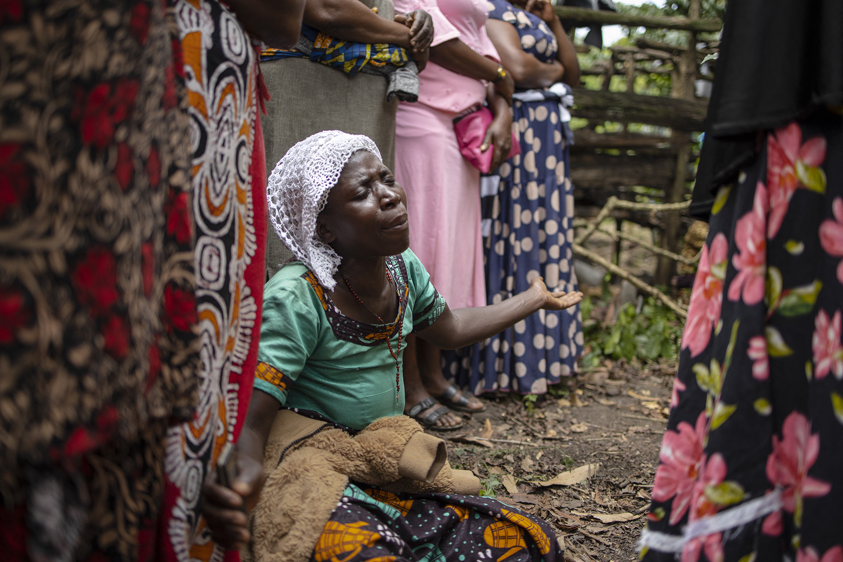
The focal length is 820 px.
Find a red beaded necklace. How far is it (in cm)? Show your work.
Pixel: (381, 321)
Endpoints: (386, 270), (396, 405)
Size in pixels = sqrt((396 - 386)^2 + (405 - 270)^2) = 135 px
True size: about 29.1 cm
Depth = focal length * true size / size in pixels = 820 * 29.1 / 135 = 176.8 cm
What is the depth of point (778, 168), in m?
1.294
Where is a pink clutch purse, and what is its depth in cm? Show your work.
Pixel: (475, 138)
Endpoints: (463, 116), (490, 167)
Size in pixels = sqrt((490 - 463)^2 + (167 - 116)^2) = 58 px
True size: about 17.6 cm
Depth = focal length * true size / size in pixels = 820 * 17.6 / 58 = 248.8 cm
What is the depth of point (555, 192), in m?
2.753
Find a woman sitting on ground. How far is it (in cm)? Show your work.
Pixel: (366, 350)
Endpoints: (309, 138), (420, 552)
Size in pixels = sqrt((420 - 309)^2 + (552 - 138)^2) = 429 px
True size: about 88.8 cm
Depth = focal length * true size / size in pixels = 820 * 88.8 / 429 = 169.7 cm
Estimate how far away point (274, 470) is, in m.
1.541
